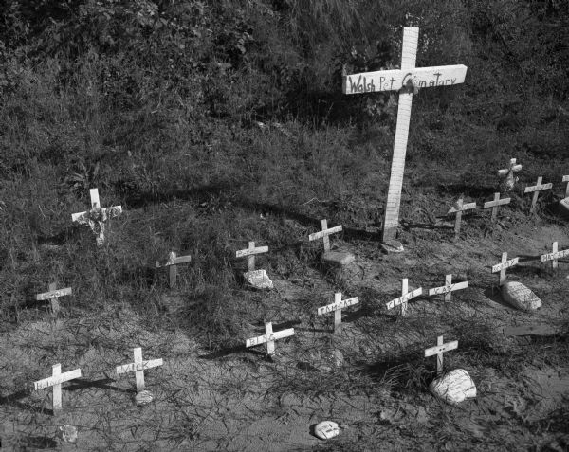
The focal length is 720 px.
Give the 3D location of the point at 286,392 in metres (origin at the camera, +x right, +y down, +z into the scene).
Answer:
(0.02, 1.07, 4.64)

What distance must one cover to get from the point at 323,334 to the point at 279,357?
43cm

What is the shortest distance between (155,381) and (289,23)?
5377 mm

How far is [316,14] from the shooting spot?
873 centimetres

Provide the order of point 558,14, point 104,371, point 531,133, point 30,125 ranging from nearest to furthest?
1. point 104,371
2. point 30,125
3. point 531,133
4. point 558,14

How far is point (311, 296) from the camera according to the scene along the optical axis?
18.3 feet

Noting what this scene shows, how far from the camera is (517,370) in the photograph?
15.8 feet

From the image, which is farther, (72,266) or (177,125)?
(177,125)

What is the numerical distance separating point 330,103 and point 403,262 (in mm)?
2622

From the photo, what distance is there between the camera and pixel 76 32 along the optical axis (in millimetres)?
7805

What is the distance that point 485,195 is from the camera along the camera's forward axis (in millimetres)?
7141

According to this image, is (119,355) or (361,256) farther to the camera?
(361,256)

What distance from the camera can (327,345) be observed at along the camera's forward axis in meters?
5.09

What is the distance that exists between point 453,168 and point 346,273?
2397 mm

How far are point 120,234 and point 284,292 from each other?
4.72 ft

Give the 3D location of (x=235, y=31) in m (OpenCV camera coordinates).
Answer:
(-0.56, -2.22, 8.23)

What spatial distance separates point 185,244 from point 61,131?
2.02m

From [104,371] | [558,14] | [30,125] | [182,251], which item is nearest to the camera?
[104,371]

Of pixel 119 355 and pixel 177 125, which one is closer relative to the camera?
pixel 119 355

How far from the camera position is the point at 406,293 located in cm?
529

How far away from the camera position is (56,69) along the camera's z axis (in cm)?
760

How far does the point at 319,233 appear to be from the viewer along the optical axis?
595 cm

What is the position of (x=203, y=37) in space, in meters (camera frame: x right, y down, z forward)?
(-0.90, -2.09, 8.01)
